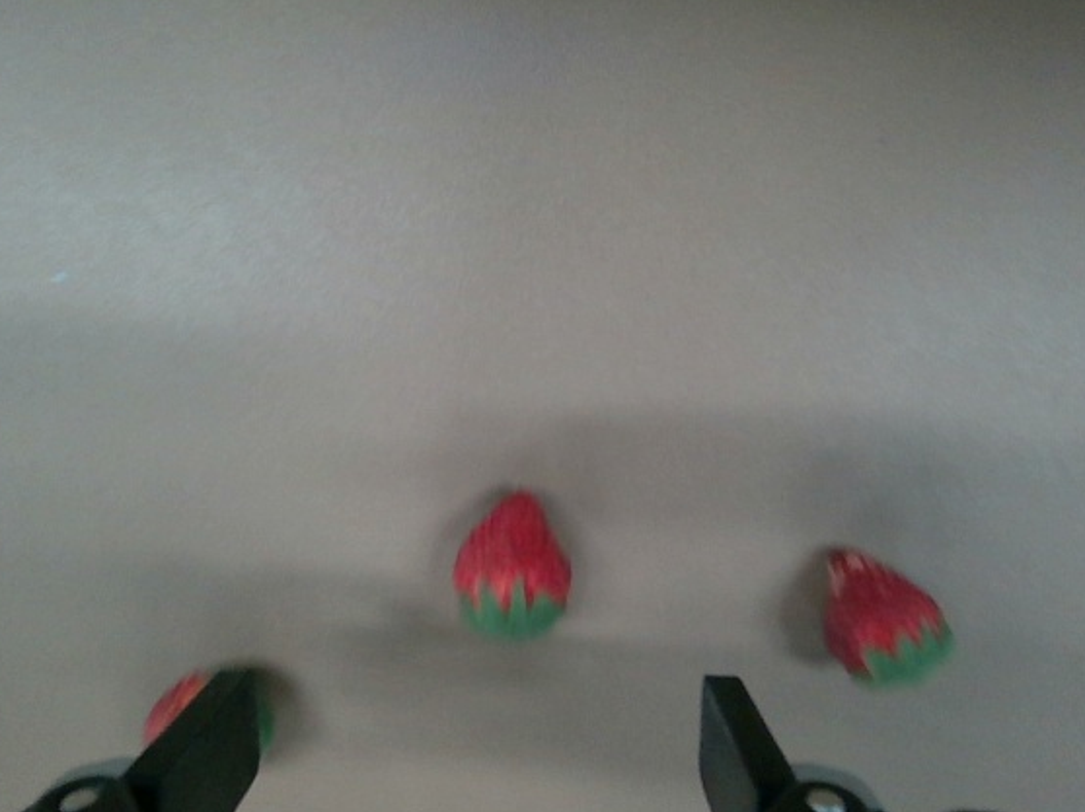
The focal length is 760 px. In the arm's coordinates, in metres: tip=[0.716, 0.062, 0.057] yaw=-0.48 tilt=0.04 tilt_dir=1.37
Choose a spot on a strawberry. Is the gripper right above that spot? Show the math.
Strawberry: at (513, 569)
Going straight down, the gripper lands at: (495, 637)
Error right in the picture ≈ 0.005 m
Error up in the picture ≈ 0.019 m
Picture right, in the arm's axes = (cos(yaw), sin(yaw)) = (cos(-0.48), sin(-0.48)) = (0.887, -0.462)
Picture up, in the arm's axes = (-sin(yaw), cos(yaw)) = (0.462, 0.887)
Move = error right * picture right + error up * picture up = 0.005 * (0.887, -0.462) + 0.019 * (0.462, 0.887) = (0.013, 0.015) m
Target = tip + move = (0.716, 0.062) + (0.013, 0.015) = (0.729, 0.077) m
Length of the move = sqrt(0.013^2 + 0.015^2) = 0.01985 m
Lined up (within 0.02 m)? 0.01985 < 0.02, so yes
